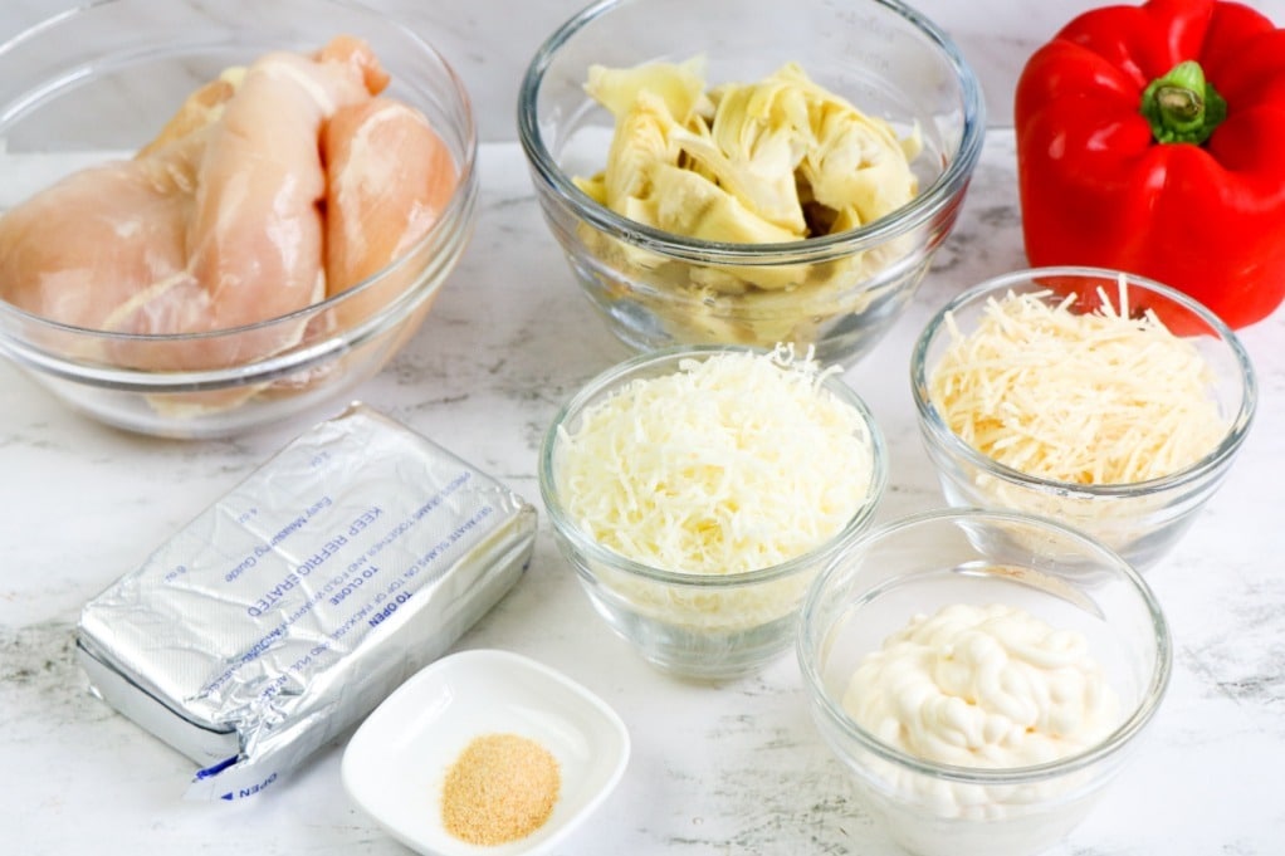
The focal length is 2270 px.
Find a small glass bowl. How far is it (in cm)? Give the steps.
Location: (693, 601)
Edge pixels: (560, 410), (780, 651)
Apparent span = √((780 - 560)² + (651 - 410)²) = 326 px
Real span ≈ 8.4 cm
Distance = focal length × real span / apparent span = 2270 × 8.4 / 326 = 58.5 cm
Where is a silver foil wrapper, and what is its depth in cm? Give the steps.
Location: (304, 596)
Edge pixels: (123, 712), (489, 477)
Apparent span = √((489 - 123)² + (712 - 477)²) = 435 px
Real span ≈ 11.6 cm
Distance = focal length × real span / apparent span = 2270 × 11.6 / 435 = 60.5 cm
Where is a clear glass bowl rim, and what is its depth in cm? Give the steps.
Location: (978, 773)
Edge pixels: (799, 639), (1168, 678)
Apparent span = √((1168 - 799)² + (678 - 639)²) = 371 px
Real span ≈ 8.8 cm
Distance = focal length × real span / apparent span = 2270 × 8.8 / 371 = 53.8 cm
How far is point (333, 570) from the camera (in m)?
0.609
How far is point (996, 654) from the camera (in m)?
0.545
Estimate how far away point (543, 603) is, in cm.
63.2
